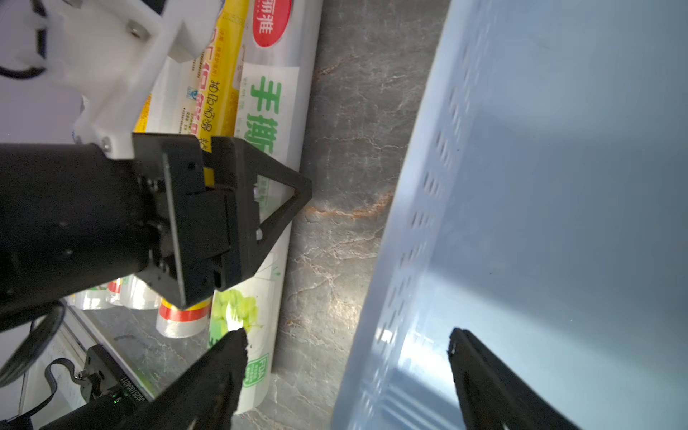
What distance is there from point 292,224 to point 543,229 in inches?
6.41

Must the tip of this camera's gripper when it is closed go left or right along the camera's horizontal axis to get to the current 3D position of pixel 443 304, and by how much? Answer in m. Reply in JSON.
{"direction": "right", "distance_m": 0.060}

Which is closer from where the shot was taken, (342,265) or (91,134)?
(91,134)

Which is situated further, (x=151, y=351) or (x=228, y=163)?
(x=151, y=351)

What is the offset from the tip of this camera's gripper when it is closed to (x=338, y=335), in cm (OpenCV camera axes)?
(-0.6, 3.5, 8.2)

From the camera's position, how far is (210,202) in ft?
0.35

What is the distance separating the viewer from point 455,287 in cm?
14.5

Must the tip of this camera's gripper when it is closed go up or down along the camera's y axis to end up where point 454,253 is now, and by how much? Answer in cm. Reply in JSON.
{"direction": "up", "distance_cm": 2.6}

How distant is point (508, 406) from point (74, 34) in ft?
0.61

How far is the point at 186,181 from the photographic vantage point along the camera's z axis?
9.8 centimetres

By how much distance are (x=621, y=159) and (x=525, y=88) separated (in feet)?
0.18

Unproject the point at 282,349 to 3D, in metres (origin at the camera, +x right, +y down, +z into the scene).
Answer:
(-0.051, 0.107, 0.198)

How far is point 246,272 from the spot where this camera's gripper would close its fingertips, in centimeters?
6.1

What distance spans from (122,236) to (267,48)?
13.3 centimetres

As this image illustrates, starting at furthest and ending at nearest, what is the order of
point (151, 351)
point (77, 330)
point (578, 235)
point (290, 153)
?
point (77, 330) > point (151, 351) > point (290, 153) > point (578, 235)

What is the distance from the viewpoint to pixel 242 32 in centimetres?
17.9

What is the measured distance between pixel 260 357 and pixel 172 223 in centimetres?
12.9

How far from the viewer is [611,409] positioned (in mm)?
115

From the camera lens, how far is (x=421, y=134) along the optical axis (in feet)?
0.26

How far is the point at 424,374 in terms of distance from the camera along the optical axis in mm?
151

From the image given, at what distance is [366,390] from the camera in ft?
0.33

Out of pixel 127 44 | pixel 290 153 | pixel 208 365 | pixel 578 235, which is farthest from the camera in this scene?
pixel 290 153

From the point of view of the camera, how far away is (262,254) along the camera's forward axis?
5.25 inches

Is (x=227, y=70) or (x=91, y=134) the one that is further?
(x=227, y=70)

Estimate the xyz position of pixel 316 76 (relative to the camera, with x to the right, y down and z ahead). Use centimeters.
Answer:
(-2.3, -9.8, 19.0)

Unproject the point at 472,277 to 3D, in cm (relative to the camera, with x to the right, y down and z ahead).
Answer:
(7.5, 3.7, 14.2)

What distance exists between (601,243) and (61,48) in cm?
24.8
